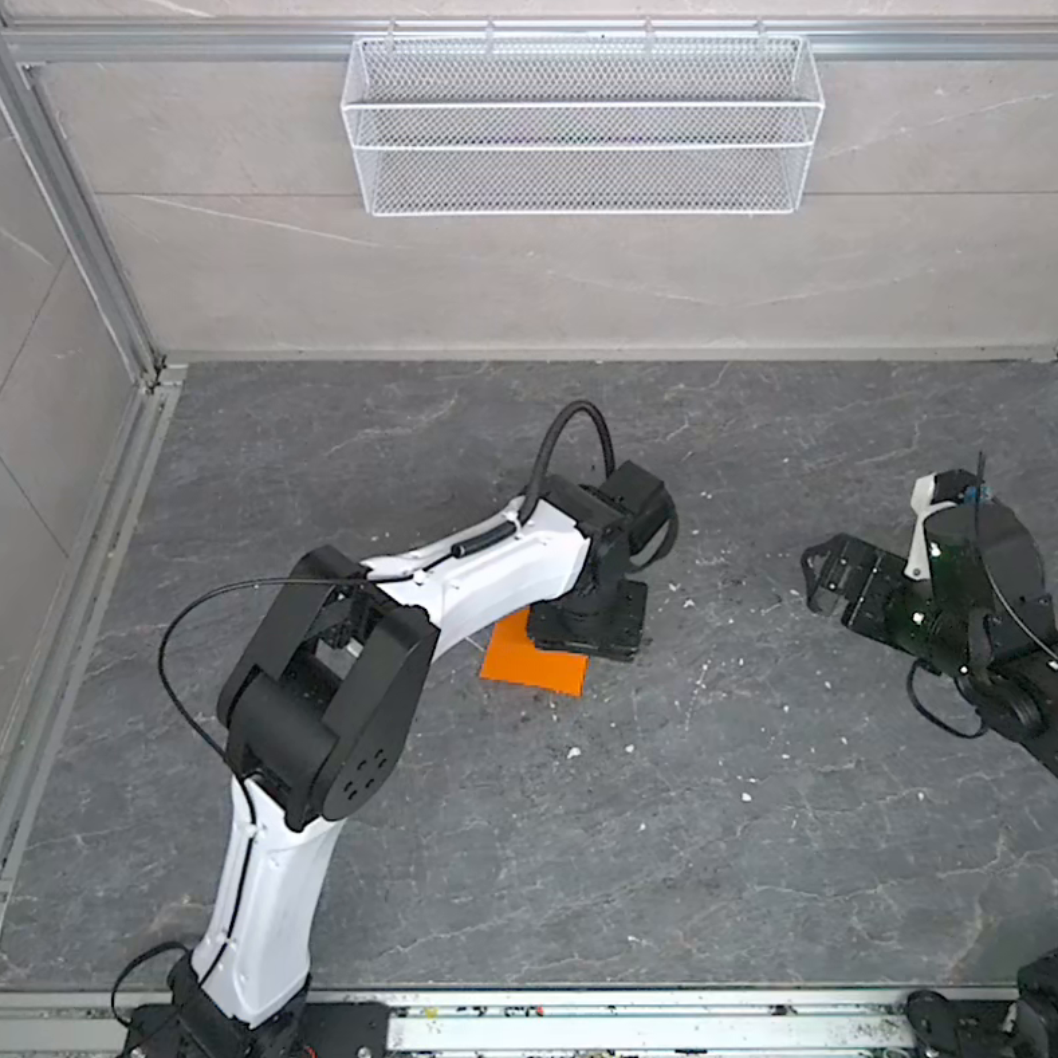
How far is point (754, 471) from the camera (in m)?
1.124
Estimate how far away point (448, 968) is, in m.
0.791
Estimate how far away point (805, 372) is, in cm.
122.7
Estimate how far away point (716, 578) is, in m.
1.028
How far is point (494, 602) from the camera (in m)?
0.627
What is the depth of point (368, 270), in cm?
116.8
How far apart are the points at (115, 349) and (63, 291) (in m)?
0.147
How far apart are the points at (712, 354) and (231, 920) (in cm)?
87.3
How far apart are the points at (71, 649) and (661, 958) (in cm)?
65.0
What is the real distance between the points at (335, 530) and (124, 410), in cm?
38.7
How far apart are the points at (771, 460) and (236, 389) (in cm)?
65.7
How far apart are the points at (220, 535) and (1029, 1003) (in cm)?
84.7
